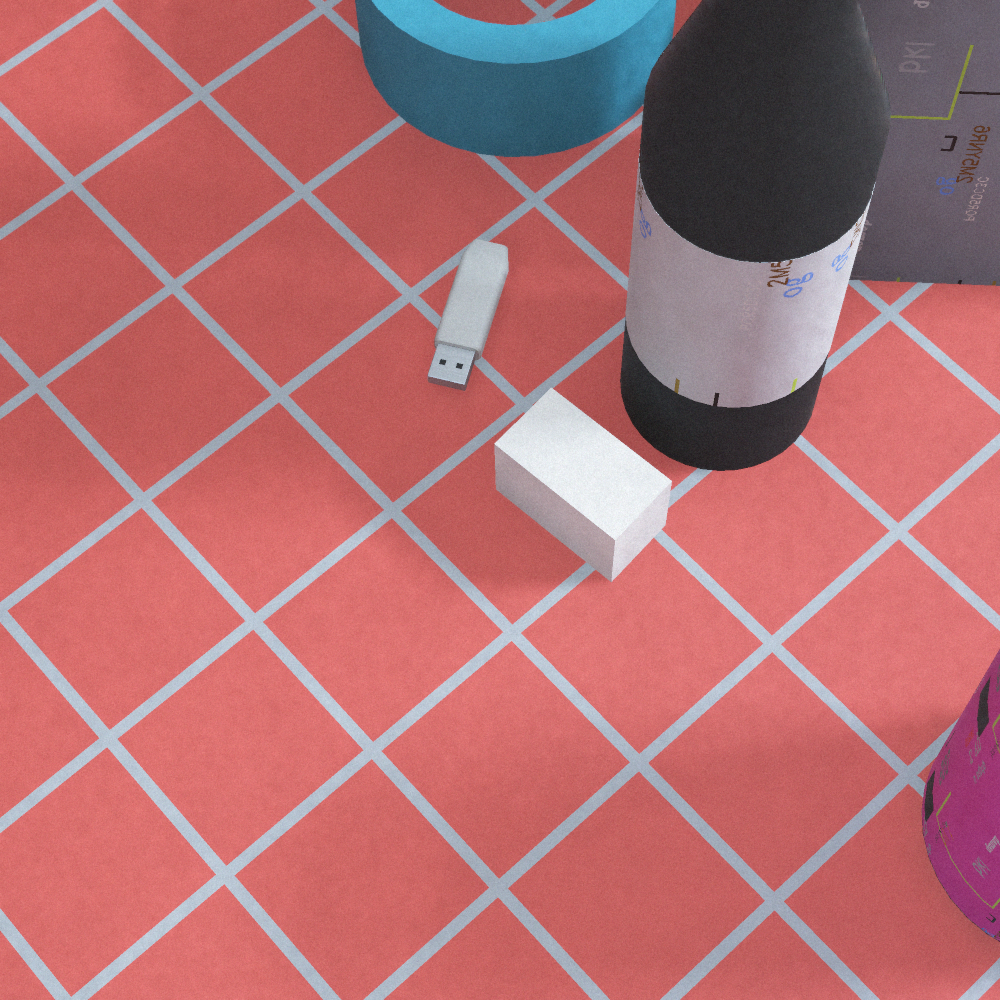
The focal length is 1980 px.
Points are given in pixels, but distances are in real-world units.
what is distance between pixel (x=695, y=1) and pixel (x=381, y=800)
29.6cm
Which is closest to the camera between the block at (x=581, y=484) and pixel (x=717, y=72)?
pixel (x=717, y=72)
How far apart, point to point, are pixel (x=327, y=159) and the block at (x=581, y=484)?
15.8cm
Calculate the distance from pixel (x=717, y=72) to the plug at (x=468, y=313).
17.4cm
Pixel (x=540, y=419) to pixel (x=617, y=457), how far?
2.5cm
